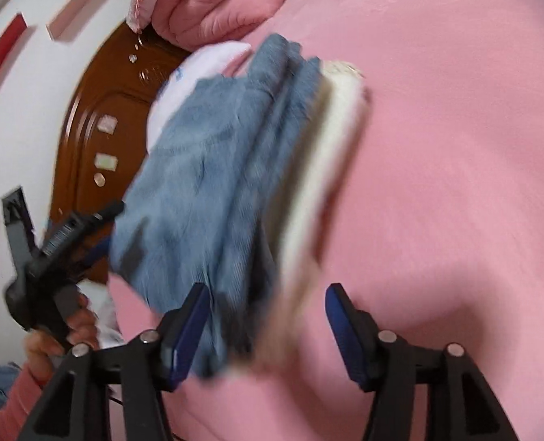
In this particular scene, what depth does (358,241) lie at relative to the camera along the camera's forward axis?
0.187 m

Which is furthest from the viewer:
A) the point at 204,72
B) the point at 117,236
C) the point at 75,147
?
the point at 75,147

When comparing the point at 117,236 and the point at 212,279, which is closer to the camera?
the point at 212,279

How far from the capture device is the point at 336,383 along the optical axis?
0.445 feet

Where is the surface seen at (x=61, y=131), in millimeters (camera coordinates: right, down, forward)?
(-795, -340, 653)

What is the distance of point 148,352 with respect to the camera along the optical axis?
0.066m

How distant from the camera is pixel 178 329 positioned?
0.080 metres

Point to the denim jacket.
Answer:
(218, 171)

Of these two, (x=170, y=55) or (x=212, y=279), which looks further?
(x=170, y=55)

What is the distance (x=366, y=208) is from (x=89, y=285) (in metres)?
1.076

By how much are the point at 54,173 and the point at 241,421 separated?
1.012 m

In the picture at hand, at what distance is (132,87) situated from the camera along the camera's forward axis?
2.430 feet

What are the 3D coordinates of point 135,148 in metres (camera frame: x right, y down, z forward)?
(-0.502, -0.267, 0.801)

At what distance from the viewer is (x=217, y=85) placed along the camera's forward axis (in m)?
0.264

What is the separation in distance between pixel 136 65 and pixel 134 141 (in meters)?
0.317

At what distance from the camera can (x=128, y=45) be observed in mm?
684

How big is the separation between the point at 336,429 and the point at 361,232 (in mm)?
148

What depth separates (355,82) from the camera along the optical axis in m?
0.171
